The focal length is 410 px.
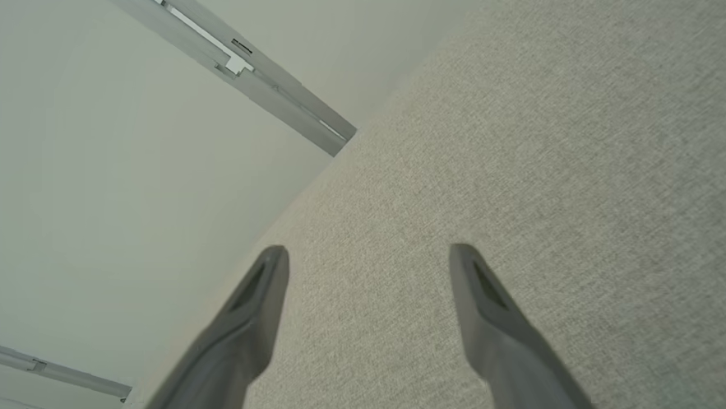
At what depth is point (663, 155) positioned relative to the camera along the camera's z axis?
16.1 centimetres

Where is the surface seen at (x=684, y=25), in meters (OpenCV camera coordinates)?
(0.145, -0.081, 0.185)

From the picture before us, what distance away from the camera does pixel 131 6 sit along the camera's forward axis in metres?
0.545

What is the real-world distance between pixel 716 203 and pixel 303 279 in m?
0.254

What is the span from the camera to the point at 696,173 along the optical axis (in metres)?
0.149

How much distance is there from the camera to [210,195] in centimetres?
74.5

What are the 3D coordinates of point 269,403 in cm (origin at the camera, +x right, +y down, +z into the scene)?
(-6.4, 13.7, 27.0)

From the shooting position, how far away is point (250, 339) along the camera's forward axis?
81 mm

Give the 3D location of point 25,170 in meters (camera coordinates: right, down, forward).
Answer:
(-0.574, -0.058, 0.665)

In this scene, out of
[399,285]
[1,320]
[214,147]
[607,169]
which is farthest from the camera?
[1,320]

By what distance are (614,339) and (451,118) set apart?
177 millimetres

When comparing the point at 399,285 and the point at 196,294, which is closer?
the point at 399,285

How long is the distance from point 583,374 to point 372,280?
0.132 m

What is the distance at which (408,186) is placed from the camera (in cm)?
27.6

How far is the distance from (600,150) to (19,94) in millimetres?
758

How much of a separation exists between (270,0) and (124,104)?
0.913 feet

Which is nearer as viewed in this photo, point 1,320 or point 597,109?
point 597,109

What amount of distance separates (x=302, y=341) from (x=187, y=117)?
50.4cm

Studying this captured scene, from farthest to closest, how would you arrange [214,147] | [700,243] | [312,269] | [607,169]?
[214,147] > [312,269] > [607,169] > [700,243]

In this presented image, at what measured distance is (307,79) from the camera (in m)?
0.642

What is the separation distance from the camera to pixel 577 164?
0.614 feet

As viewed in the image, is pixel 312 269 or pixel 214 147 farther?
pixel 214 147

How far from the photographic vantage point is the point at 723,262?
0.129 meters
